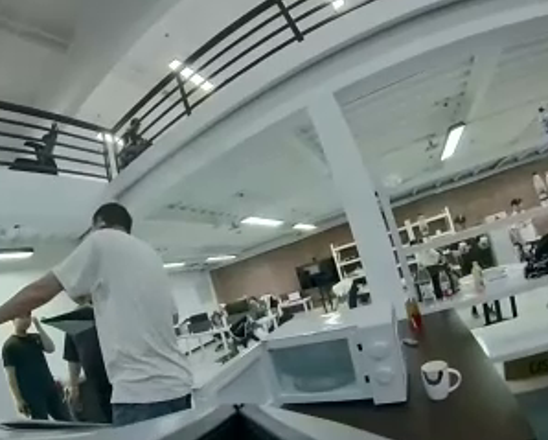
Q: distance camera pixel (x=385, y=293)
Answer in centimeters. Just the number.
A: 169.9
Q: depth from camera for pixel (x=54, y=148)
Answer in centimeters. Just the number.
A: 285.4
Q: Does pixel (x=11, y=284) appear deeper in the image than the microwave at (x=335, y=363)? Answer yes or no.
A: yes
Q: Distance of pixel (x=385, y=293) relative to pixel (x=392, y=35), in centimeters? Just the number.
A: 174.5
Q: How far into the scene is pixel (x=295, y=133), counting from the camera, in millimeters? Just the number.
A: 2616
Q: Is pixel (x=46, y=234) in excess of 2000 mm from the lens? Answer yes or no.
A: yes
